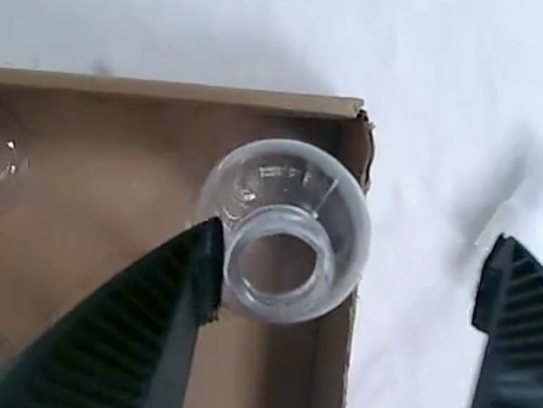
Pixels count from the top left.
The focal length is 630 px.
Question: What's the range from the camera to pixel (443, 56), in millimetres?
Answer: around 221 mm

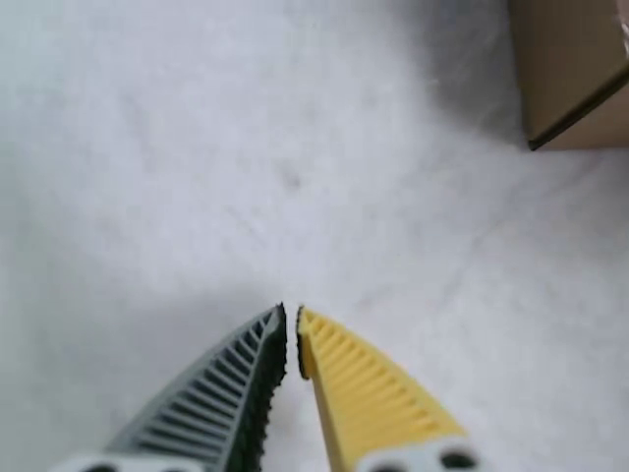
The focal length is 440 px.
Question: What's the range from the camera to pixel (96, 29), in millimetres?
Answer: around 169 mm

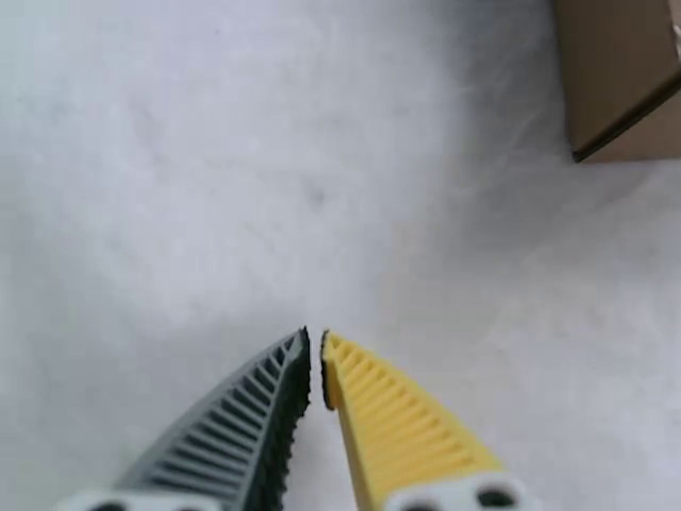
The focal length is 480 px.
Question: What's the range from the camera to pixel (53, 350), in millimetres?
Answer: around 152 mm

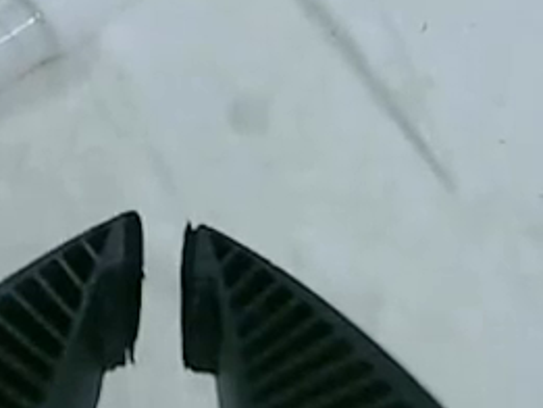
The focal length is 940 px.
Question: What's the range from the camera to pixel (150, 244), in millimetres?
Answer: around 225 mm

